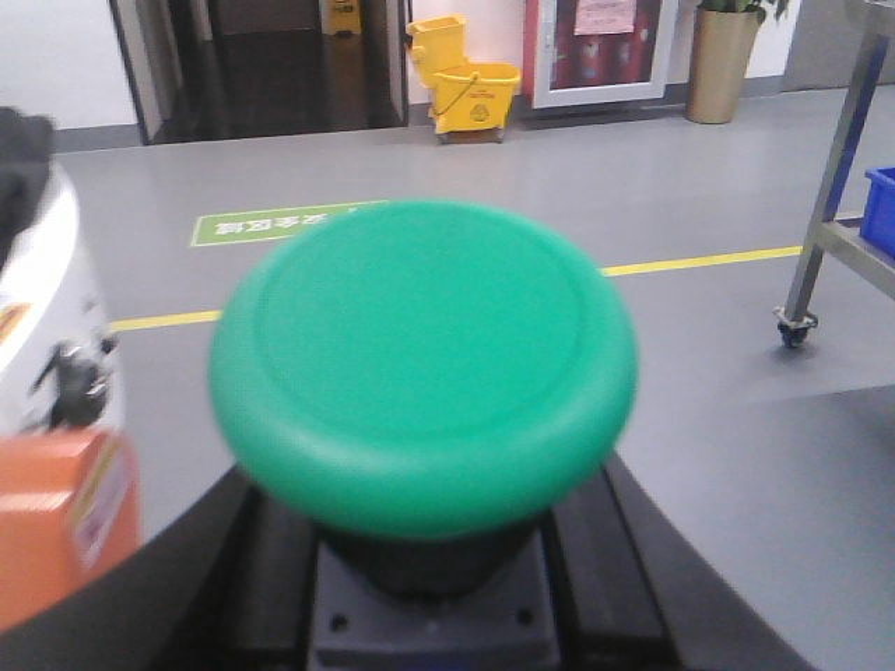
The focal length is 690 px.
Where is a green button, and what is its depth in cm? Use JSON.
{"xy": [423, 361], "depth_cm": 7.3}
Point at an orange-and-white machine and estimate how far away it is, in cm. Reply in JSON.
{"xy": [56, 477], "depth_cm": 49.1}
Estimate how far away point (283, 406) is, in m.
0.068
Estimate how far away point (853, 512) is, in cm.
143.8
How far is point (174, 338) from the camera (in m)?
2.060
